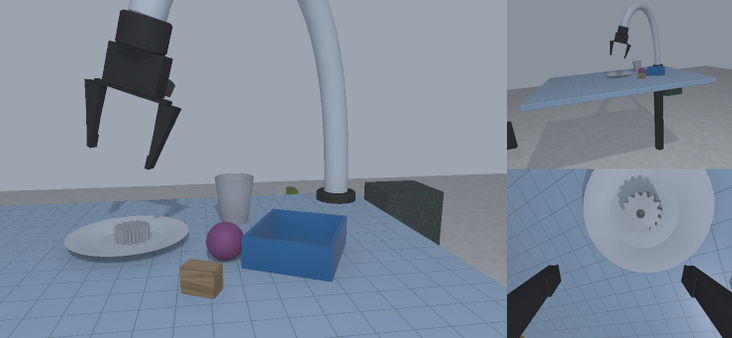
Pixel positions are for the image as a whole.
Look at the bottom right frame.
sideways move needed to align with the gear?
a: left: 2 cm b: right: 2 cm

b

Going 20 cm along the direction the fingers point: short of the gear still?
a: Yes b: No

b

